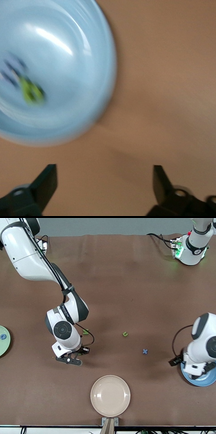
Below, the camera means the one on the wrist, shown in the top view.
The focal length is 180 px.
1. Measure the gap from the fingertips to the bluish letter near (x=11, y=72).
About 17.4 cm.
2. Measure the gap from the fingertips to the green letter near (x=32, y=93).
About 14.3 cm.
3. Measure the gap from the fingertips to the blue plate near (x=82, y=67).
About 12.9 cm.
